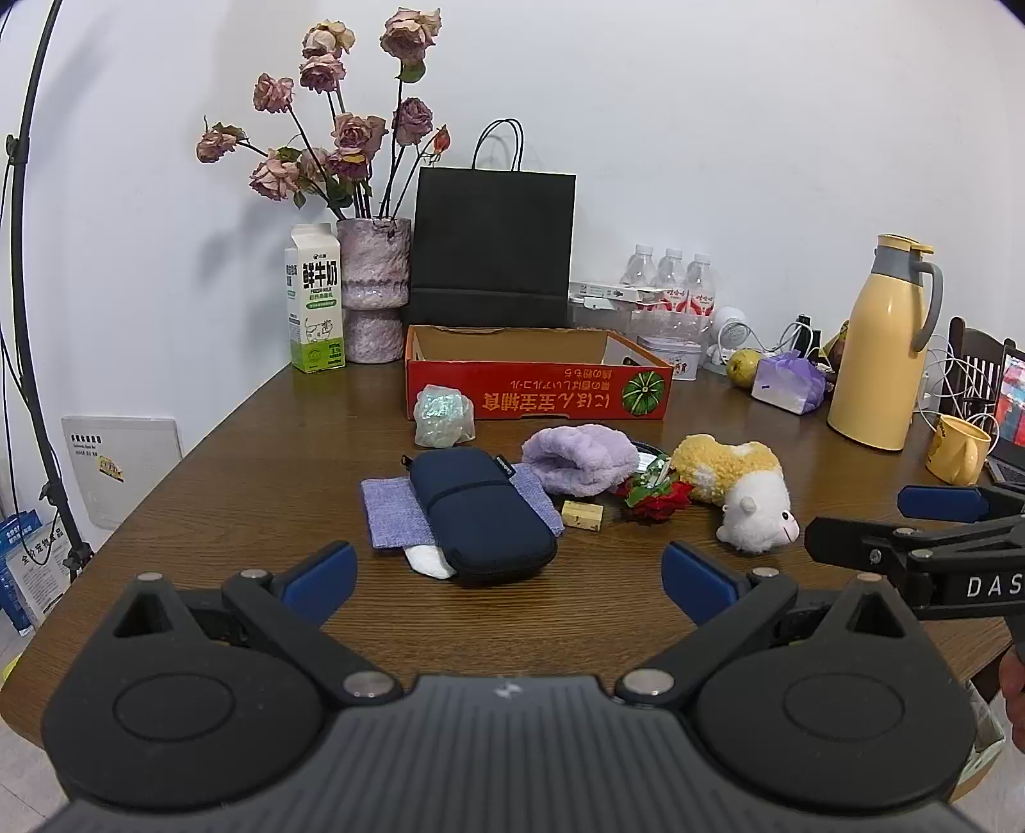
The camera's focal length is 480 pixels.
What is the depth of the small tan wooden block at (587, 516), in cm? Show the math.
Real span ≈ 3.2 cm
Edge pixels: (560, 513), (602, 519)
Apparent span = √((602 - 560)² + (519 - 513)²) = 42 px
Depth = focal length × real span / apparent span = 480 × 3.2 / 42 = 36.6 cm
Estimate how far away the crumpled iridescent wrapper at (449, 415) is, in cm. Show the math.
Real span ≈ 5.7 cm
Edge pixels: (414, 417), (473, 414)
Apparent span = √((473 - 414)² + (417 - 414)²) = 59 px
Depth = focal length × real span / apparent span = 480 × 5.7 / 59 = 46.4 cm
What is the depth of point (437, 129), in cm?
72.4
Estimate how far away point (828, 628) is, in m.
0.065
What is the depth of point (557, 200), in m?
0.685
